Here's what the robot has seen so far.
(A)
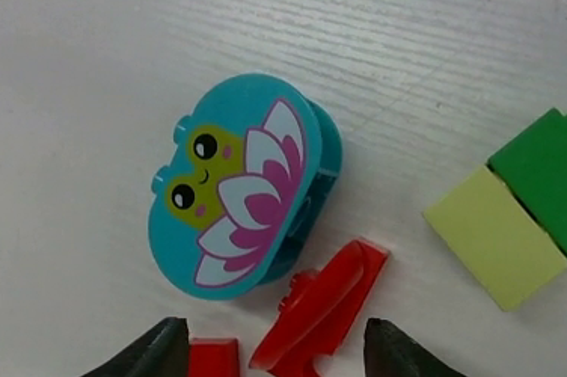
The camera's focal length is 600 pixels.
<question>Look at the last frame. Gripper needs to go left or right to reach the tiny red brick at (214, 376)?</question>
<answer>left</answer>
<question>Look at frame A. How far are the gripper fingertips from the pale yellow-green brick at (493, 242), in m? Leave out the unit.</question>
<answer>0.058</answer>
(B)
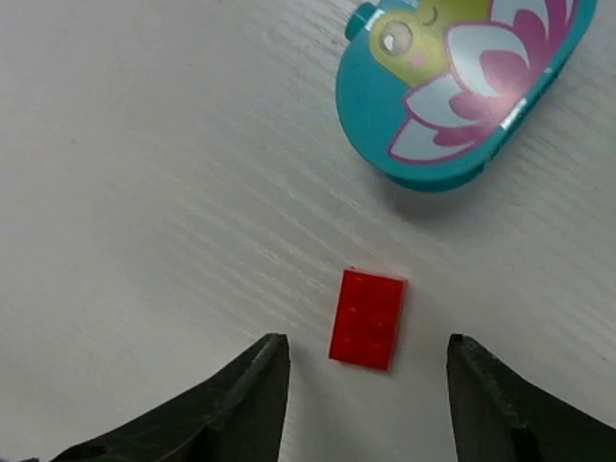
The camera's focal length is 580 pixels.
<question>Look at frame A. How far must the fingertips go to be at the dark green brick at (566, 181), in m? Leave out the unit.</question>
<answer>0.078</answer>
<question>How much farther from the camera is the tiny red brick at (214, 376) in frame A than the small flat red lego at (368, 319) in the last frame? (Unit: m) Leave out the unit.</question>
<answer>0.043</answer>
